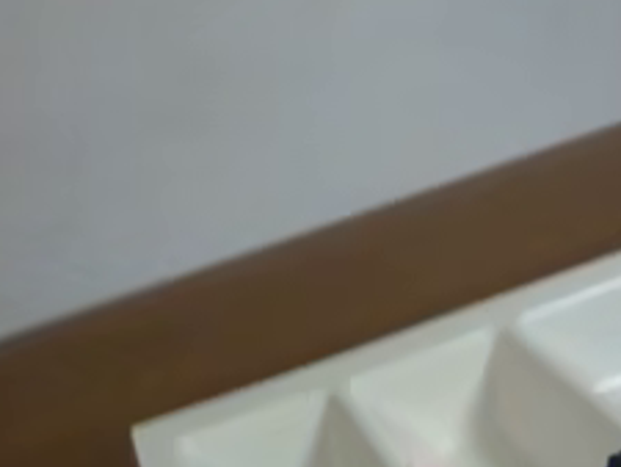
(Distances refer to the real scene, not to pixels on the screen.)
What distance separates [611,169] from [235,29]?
0.281 meters

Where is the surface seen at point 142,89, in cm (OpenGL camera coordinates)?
(-11.7, 9.9, -60.7)

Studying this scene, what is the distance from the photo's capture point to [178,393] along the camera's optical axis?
51.6cm

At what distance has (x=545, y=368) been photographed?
0.394m

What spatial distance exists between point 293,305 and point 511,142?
0.238m

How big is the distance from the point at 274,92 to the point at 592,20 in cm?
25.2

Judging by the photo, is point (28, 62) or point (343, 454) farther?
point (28, 62)

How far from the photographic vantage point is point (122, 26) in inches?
23.22

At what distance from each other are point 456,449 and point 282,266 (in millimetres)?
239

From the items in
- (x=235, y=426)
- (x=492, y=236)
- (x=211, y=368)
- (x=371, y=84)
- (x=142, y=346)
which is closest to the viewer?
(x=235, y=426)

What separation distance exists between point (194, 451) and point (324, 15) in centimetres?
35.0

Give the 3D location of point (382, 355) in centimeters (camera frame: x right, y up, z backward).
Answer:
(3.1, -5.5, -42.0)

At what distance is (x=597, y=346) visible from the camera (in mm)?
439

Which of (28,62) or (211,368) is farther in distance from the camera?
(28,62)

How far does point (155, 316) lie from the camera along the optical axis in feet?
2.000

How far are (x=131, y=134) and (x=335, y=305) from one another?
0.184m

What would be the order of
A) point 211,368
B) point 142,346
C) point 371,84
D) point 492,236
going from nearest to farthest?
point 211,368
point 142,346
point 492,236
point 371,84

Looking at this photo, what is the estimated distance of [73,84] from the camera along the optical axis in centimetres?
59.0

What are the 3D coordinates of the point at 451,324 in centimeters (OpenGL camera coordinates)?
(6.3, -4.1, -43.1)

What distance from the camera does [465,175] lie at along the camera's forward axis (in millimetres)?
708

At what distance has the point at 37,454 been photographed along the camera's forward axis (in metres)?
0.488

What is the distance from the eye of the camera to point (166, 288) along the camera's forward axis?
25.27 inches

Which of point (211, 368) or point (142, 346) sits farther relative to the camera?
point (142, 346)
